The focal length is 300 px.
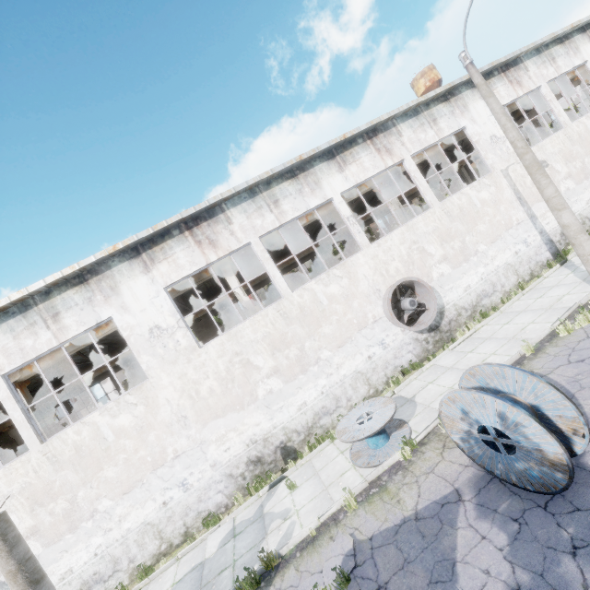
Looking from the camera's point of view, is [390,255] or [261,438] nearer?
[261,438]

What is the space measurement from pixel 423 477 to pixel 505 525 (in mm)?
2004

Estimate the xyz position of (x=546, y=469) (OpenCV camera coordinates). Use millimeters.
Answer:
(4058, 2822, 4766)

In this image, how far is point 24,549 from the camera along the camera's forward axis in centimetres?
552

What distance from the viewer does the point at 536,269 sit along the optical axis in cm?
1416

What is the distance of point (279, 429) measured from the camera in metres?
11.1

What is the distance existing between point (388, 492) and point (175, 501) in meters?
7.44

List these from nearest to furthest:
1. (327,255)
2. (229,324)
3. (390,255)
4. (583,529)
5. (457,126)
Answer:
(583,529) → (390,255) → (457,126) → (327,255) → (229,324)

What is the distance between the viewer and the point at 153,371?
34.6 feet

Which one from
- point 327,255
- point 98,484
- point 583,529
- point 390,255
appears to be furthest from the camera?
point 327,255

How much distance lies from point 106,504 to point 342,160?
15.7m

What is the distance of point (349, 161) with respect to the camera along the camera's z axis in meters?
13.1

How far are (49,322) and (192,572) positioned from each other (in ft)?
29.7

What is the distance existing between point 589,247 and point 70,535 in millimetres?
18650

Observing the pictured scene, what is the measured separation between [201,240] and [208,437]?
7.31m

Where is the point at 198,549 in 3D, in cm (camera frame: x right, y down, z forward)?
(-301, 797, 923)

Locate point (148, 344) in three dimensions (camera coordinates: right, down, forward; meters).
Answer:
(-5.26, 1.78, 10.62)

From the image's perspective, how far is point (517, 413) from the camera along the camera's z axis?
184 inches

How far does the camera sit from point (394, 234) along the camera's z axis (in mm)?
13016

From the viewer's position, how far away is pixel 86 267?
10391mm

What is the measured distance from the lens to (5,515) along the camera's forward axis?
18.1 ft

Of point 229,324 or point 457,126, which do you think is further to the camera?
point 229,324
